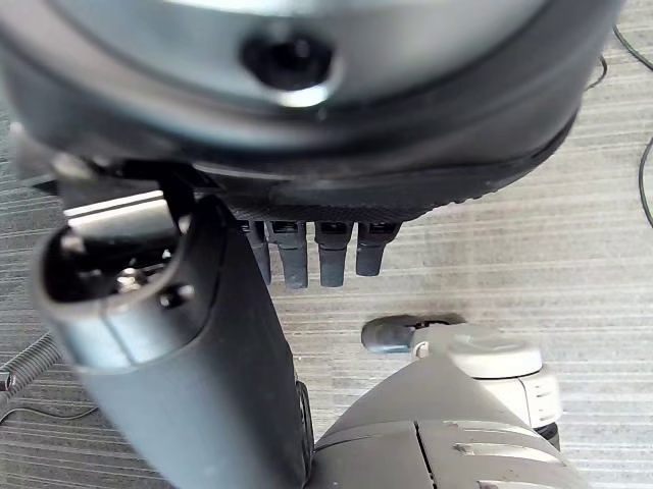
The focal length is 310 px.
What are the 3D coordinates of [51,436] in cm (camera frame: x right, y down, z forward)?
(-77.0, 51.2, 86.0)

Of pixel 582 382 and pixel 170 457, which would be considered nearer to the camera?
pixel 170 457

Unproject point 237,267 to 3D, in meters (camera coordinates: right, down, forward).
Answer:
(-0.019, 0.003, 0.066)

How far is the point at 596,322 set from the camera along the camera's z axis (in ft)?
1.832

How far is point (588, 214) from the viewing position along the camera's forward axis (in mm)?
555

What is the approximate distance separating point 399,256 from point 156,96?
603 mm

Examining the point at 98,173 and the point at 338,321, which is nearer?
the point at 98,173

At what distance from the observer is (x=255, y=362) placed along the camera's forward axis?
6.7cm

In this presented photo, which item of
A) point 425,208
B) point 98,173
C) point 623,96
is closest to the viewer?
point 98,173

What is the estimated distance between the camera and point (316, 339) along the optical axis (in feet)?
2.220

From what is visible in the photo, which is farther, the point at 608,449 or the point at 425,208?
the point at 608,449

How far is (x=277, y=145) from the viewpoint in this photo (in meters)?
0.055

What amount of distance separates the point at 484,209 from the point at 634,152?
266 mm

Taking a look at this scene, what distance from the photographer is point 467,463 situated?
0.105 metres

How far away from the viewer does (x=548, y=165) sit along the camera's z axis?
56.6 cm

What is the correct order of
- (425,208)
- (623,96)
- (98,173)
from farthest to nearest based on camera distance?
(623,96) > (425,208) > (98,173)

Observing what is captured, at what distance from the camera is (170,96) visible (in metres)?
0.048

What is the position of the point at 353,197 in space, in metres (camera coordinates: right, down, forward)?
(0.007, -0.014, 0.072)

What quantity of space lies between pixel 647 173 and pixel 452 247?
348 millimetres

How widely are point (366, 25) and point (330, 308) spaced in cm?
63.7

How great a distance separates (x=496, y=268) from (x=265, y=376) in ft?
2.032

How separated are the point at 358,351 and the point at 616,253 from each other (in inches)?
19.93

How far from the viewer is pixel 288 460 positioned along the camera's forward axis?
0.260ft
